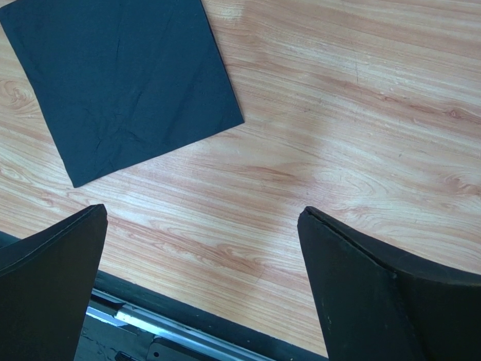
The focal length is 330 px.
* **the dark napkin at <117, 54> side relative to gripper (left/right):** left
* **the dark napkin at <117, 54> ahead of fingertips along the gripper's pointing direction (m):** 0.219
